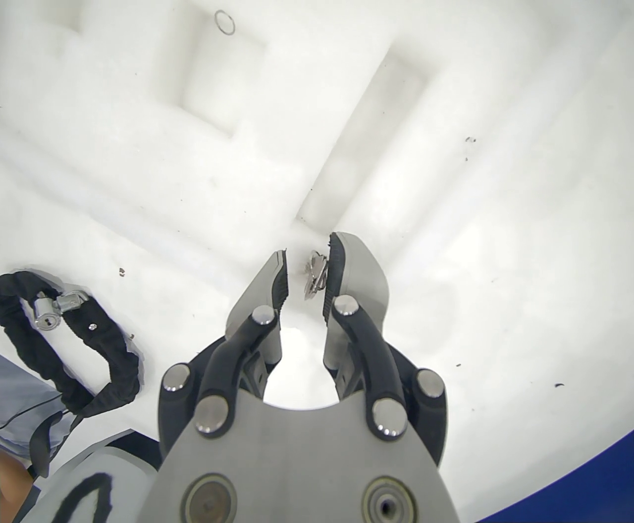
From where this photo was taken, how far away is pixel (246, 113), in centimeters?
about 11.8 cm
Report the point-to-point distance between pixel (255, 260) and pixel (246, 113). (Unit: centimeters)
about 10.3 cm
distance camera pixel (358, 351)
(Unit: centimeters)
about 7.2 cm
